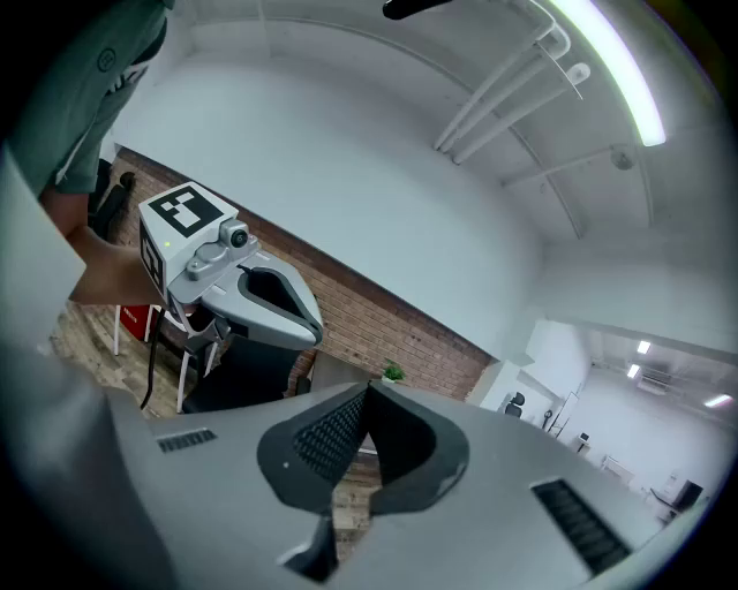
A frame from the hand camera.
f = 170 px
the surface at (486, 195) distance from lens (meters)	1.4
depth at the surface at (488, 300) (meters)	1.5
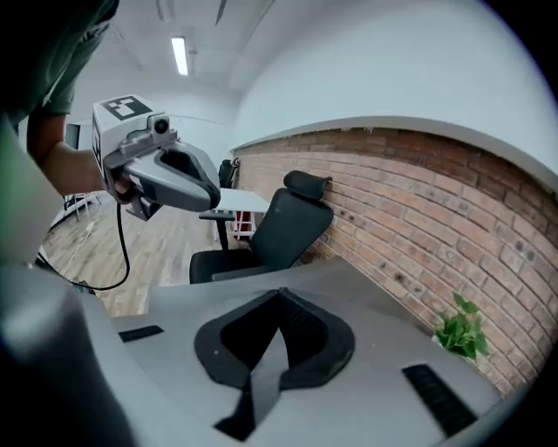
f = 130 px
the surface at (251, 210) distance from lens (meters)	1.0
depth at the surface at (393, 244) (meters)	0.5
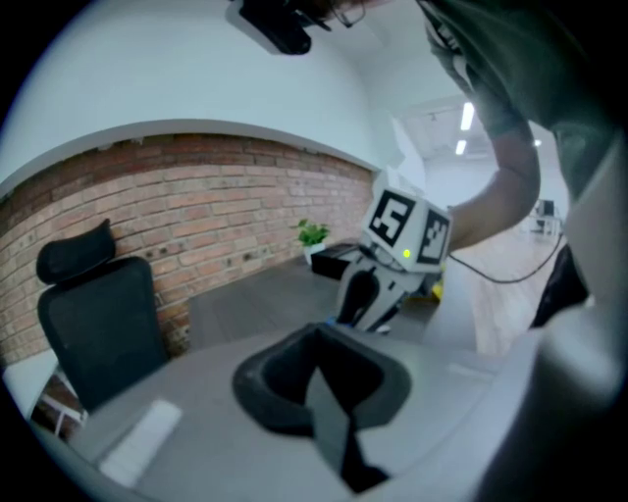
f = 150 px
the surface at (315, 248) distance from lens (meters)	0.7
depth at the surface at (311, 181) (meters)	0.9
